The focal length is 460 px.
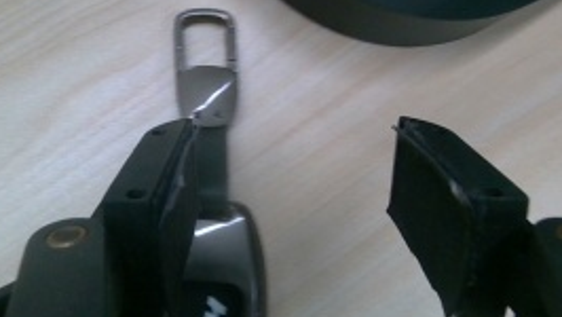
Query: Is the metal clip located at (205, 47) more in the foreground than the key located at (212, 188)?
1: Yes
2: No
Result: 2
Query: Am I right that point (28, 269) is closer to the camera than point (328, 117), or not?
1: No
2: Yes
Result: 2
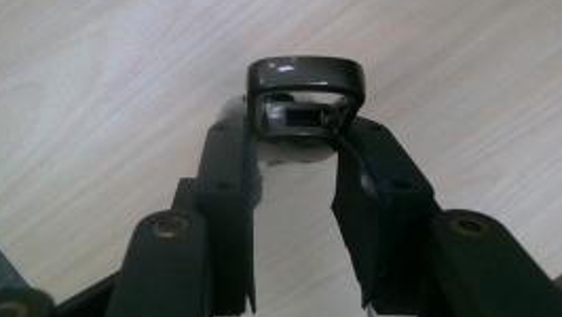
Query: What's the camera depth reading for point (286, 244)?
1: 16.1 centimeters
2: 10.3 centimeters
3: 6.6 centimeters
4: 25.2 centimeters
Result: 4
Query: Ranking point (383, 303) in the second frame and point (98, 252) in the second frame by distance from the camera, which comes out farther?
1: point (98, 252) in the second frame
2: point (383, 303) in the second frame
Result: 1
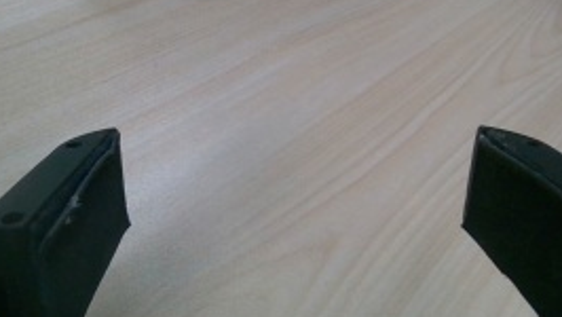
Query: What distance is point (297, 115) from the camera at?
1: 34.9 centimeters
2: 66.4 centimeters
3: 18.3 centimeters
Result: 3
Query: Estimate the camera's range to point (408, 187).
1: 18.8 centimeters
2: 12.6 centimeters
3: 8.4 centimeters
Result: 1
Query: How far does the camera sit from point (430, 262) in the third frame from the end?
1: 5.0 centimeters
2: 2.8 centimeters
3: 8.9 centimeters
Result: 3
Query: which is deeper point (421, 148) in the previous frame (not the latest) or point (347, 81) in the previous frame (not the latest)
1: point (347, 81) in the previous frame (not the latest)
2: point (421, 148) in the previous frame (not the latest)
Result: 2
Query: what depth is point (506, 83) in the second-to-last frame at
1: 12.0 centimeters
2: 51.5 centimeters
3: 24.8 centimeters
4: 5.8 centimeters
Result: 3
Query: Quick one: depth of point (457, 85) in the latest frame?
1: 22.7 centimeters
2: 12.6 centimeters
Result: 1
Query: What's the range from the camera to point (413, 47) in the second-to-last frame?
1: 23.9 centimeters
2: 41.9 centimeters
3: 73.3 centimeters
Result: 1
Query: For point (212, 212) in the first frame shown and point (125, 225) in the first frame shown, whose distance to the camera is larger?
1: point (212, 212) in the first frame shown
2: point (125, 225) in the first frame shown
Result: 1
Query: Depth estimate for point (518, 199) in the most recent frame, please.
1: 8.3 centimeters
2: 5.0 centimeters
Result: 1
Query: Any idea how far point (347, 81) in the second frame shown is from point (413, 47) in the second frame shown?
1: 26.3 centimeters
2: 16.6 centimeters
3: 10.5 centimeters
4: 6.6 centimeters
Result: 2
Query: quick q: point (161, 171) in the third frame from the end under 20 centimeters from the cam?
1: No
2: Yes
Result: 2
